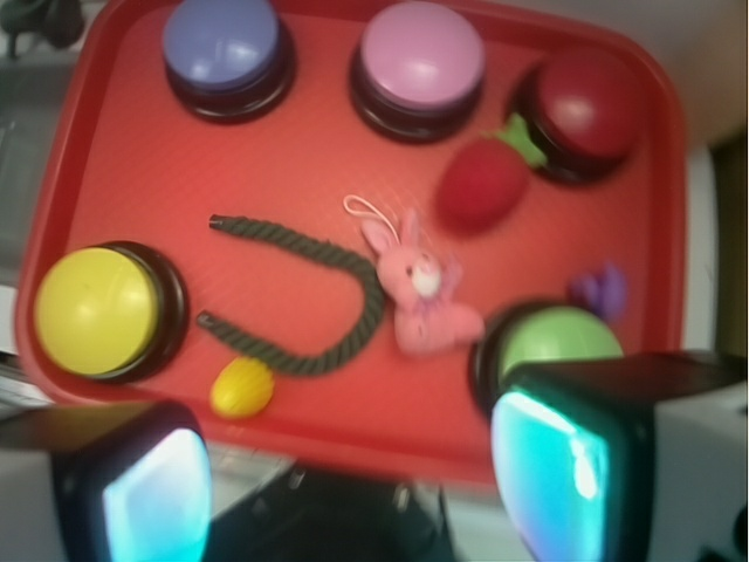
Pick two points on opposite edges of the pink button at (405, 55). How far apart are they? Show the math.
Actual size: about 7.1 cm
Edge pixels: (362, 55), (483, 55)
Apparent size = 483 - 362 = 121 px
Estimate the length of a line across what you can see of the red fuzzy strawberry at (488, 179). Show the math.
Actual size: about 4.2 cm
Edge pixels: (467, 146), (509, 211)
Apparent size = sqrt((509 - 467)^2 + (211 - 146)^2) = 77 px
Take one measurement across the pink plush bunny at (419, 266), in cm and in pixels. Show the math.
Actual size: about 8.2 cm
Edge pixels: (404, 217), (445, 349)
Apparent size = sqrt((445 - 404)^2 + (349 - 217)^2) = 138 px
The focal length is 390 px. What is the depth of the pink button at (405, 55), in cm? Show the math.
Depth = focal length * actual size / apparent size = 390 * 7.1 / 121 = 22.9 cm
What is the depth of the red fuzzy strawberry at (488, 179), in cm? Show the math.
Depth = focal length * actual size / apparent size = 390 * 4.2 / 77 = 21.3 cm
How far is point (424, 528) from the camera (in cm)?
21.3
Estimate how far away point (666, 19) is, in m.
0.241
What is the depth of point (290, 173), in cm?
24.1
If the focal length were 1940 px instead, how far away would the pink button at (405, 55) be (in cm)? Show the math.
Depth = focal length * actual size / apparent size = 1940 * 7.1 / 121 = 113.8 cm
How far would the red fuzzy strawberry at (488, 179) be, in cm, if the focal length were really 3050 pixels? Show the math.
Depth = focal length * actual size / apparent size = 3050 * 4.2 / 77 = 166.4 cm
